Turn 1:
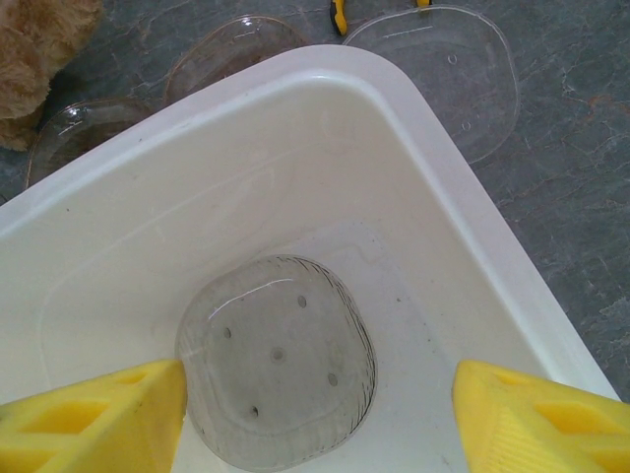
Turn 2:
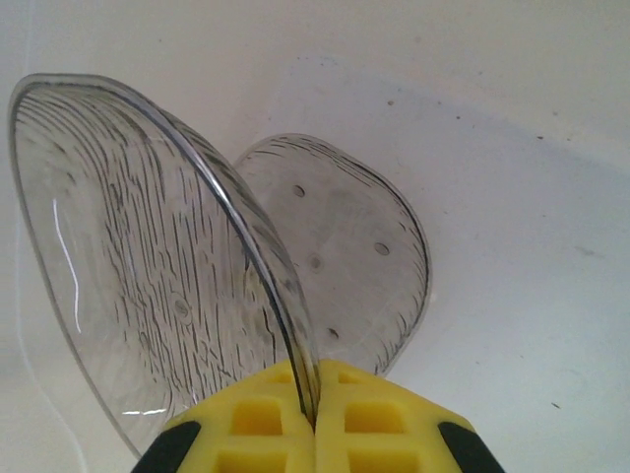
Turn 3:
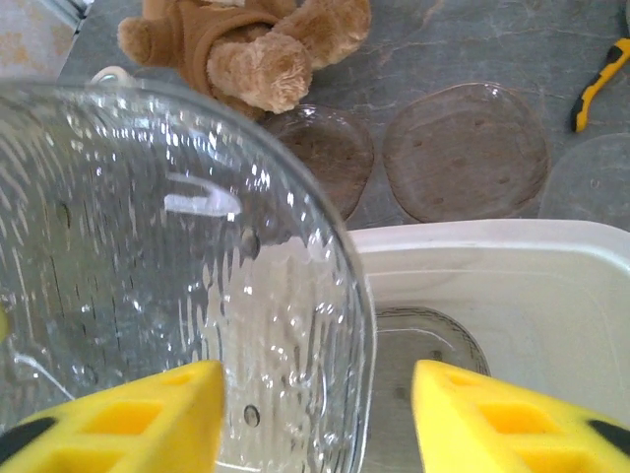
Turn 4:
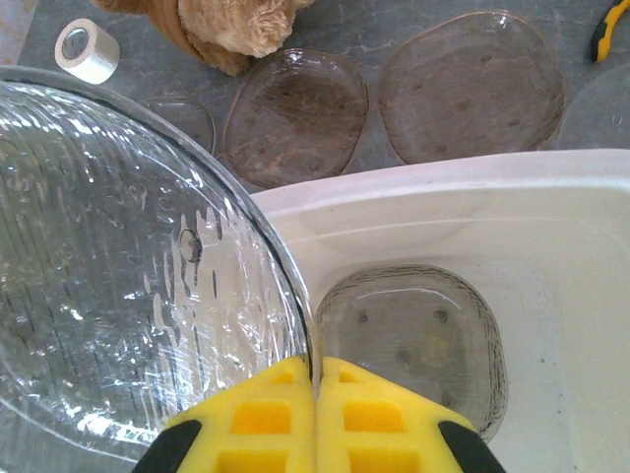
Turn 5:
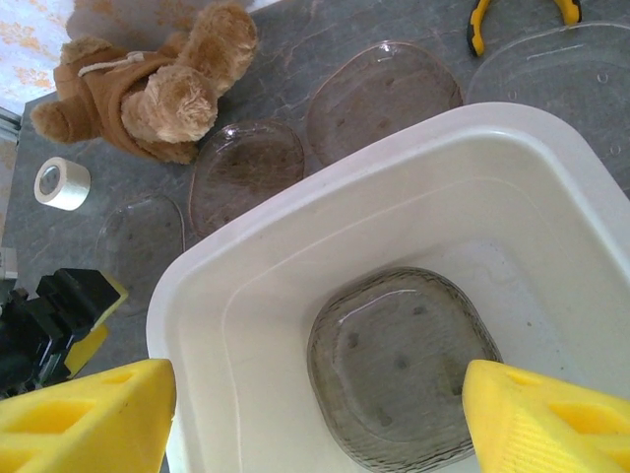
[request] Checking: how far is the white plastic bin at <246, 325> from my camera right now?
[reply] About 271 mm.
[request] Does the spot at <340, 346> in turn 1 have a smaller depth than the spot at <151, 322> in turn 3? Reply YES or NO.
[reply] NO.
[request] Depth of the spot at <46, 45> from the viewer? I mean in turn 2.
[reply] About 387 mm.
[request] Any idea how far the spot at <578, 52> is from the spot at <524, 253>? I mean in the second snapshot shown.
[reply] About 87 mm.
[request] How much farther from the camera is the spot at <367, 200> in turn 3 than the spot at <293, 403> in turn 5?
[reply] 107 mm.
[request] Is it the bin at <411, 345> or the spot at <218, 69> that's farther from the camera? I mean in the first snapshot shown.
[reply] The spot at <218, 69>.
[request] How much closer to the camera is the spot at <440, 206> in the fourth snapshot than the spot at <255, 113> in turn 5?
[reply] 270 mm.
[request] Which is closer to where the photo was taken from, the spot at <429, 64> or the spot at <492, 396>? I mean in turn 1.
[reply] The spot at <492, 396>.
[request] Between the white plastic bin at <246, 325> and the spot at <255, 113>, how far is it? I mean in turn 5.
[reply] About 271 mm.
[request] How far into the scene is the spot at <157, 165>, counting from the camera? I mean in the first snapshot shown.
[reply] About 165 mm.
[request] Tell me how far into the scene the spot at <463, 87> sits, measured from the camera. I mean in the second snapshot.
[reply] About 181 mm.
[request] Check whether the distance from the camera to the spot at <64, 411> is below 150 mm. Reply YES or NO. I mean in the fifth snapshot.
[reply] YES.
